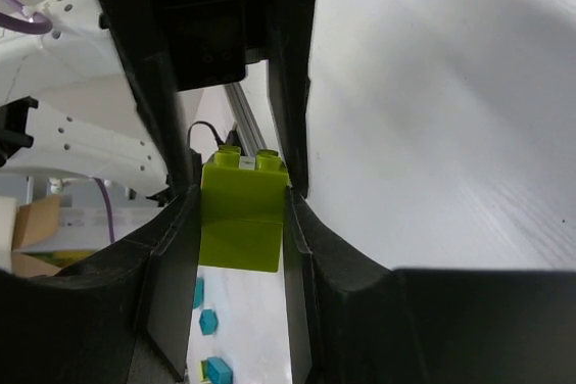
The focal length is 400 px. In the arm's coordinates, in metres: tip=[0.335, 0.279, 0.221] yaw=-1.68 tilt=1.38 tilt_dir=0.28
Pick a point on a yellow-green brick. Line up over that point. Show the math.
Yellow-green brick: at (243, 189)
Going straight down, the gripper lands at: (555, 216)
Offset right in the image ≈ 0.002 m
Offset up in the image ≈ 0.002 m
Image right, in the arm's axes = (cos(yaw), sin(yaw)) = (cos(-1.68), sin(-1.68)) = (-0.109, -0.994)
Image up, in the arm's axes = (-sin(yaw), cos(yaw)) = (0.994, -0.109)
Move = offset right × image right + offset up × image up = 0.002 × (-0.109, -0.994) + 0.002 × (0.994, -0.109) = (0.002, -0.002) m
New position = tip + move = (0.335, 0.279) + (0.002, -0.002) = (0.337, 0.277) m
Length of the move = √(0.002² + (-0.002)²) = 0.003 m
Lined up before moving (within 0.02 m)? 0.003 < 0.02, so yes
